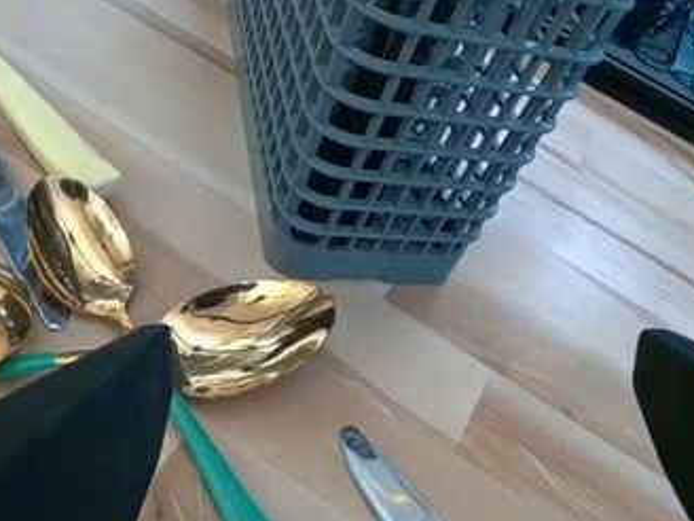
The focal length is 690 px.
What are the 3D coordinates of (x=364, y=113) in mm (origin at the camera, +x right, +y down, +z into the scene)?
(6, -48, 222)

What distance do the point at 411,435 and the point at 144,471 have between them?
16.3 centimetres

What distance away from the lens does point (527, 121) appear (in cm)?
23.1

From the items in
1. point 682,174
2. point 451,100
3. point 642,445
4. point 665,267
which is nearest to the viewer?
point 451,100

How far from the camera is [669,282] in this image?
35.0cm

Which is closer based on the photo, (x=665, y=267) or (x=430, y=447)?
(x=430, y=447)

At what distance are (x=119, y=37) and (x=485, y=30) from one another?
216mm

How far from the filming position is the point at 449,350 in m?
0.278

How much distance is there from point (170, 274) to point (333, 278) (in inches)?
2.56

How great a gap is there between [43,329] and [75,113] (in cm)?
11.3

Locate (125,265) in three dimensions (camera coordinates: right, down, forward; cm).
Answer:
(-7.8, 0.2, 24.4)

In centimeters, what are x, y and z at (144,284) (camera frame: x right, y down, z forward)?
(-7.4, 0.9, 25.4)

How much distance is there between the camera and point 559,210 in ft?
1.192

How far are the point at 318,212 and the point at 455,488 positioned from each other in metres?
0.108

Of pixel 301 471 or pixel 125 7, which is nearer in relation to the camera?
pixel 301 471

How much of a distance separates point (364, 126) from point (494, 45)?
0.157ft

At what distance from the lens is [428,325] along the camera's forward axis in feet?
0.928

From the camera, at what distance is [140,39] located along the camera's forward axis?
0.349 m

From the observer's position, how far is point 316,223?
25.7 cm

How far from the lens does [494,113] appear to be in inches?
8.91

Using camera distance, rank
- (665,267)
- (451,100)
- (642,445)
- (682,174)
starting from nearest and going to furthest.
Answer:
1. (451,100)
2. (642,445)
3. (665,267)
4. (682,174)

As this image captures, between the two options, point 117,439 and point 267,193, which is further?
point 267,193

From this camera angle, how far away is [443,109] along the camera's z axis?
220 millimetres
